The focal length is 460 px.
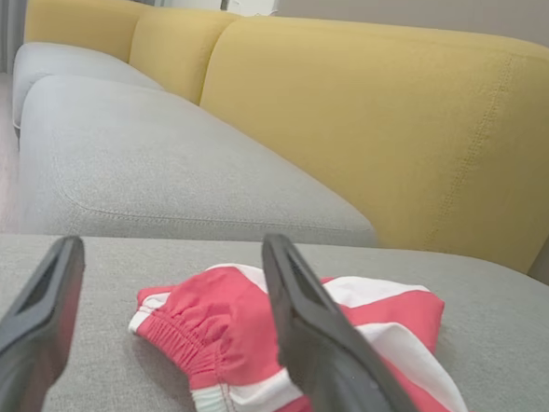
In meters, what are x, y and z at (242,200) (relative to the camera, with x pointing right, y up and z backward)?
(-0.049, 0.008, -0.707)

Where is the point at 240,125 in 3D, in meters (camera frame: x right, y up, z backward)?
(-0.106, 0.245, -1.403)

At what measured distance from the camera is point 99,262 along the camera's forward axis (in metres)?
0.341

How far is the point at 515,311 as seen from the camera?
1.715 feet

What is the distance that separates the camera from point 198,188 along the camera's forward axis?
2.241ft

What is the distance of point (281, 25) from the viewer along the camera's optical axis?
1350 mm

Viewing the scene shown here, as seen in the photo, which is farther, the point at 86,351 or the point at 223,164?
the point at 223,164

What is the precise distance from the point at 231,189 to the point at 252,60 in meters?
0.788

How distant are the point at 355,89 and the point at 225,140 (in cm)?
29.0

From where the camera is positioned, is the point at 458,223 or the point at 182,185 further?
the point at 458,223

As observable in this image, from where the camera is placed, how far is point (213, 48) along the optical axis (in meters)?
1.655

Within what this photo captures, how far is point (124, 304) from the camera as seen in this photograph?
0.302 m

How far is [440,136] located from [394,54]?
22.0 centimetres

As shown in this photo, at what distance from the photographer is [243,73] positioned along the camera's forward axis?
1.428 meters

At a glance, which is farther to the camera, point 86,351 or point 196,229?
point 196,229

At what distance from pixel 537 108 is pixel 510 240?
9.32 inches

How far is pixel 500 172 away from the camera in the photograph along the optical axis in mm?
821
